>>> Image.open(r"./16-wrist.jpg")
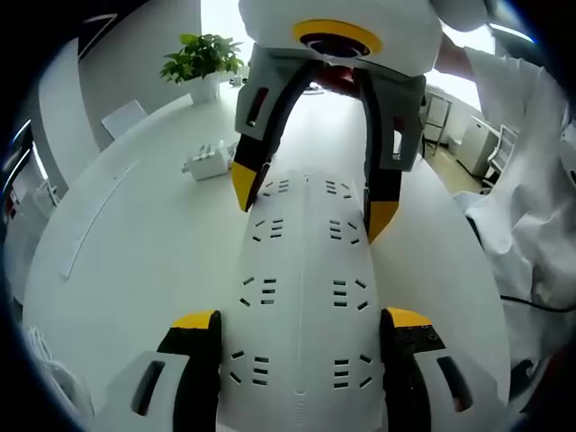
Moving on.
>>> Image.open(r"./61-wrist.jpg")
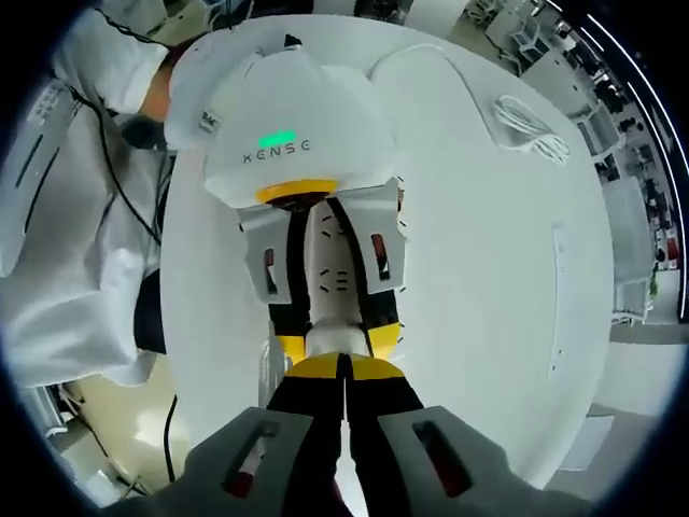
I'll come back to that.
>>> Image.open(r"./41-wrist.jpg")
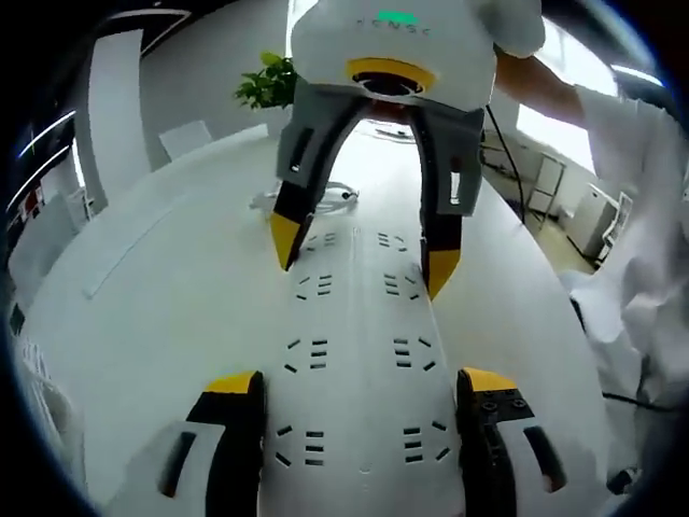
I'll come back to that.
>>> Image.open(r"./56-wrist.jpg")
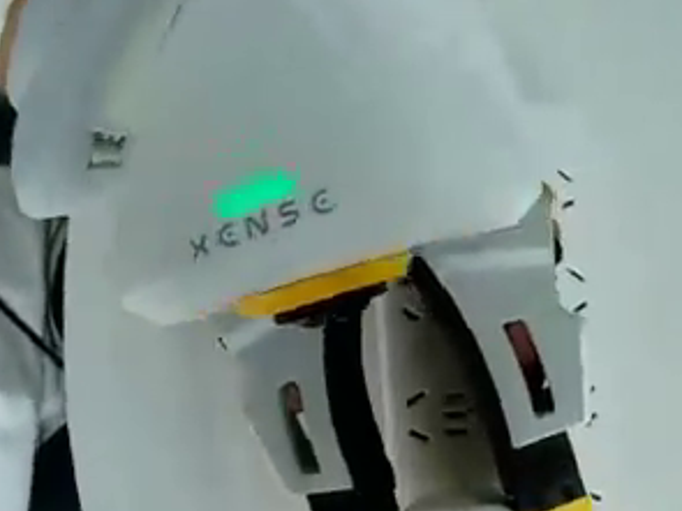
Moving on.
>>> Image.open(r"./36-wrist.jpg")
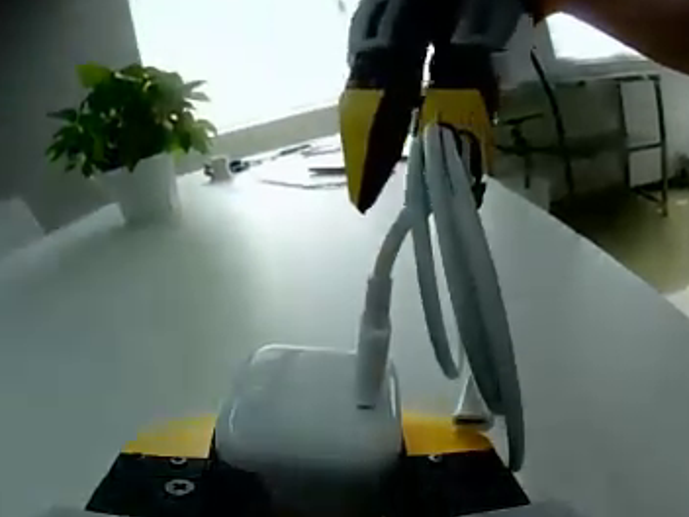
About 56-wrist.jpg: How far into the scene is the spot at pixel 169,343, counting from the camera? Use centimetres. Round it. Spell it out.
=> Twenty-two centimetres.
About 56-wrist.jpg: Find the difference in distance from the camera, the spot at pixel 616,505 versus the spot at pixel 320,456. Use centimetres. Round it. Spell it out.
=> Four centimetres.
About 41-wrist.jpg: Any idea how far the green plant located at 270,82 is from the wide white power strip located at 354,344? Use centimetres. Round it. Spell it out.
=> Eighty-seven centimetres.
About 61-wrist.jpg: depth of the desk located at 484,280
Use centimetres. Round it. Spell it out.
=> Twenty-four centimetres.
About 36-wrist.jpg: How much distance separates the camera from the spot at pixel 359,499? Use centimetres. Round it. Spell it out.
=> Seven centimetres.
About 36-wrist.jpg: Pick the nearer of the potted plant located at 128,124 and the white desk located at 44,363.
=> The white desk.
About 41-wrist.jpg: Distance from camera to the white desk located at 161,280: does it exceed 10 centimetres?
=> Yep.
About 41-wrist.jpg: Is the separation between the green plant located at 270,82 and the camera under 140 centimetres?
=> Yep.
